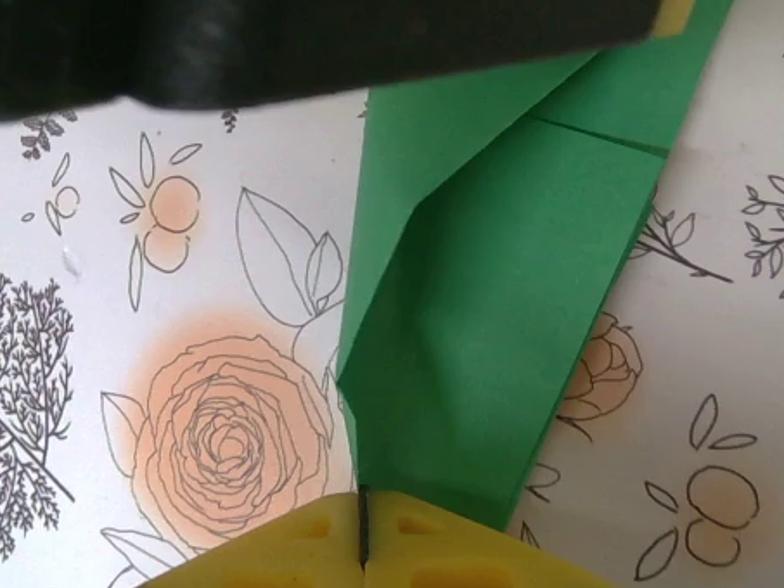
horizontal and vertical fingertip correction for the green paper sheet near (509, 178) = Right: 22 millimetres and up: 41 millimetres.
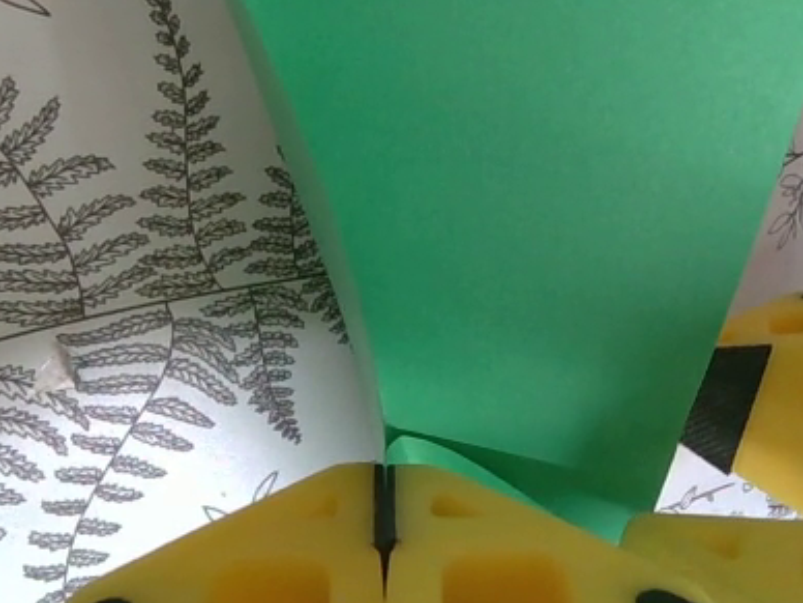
horizontal and vertical fingertip correction for the green paper near (534, 11) = Right: 17 millimetres and up: 52 millimetres.
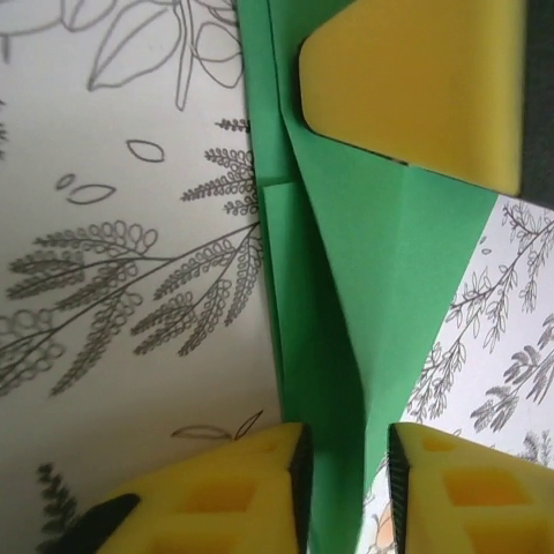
horizontal and vertical fingertip correction for the green sheet near (401, 227) = Right: 12 millimetres and up: 36 millimetres.
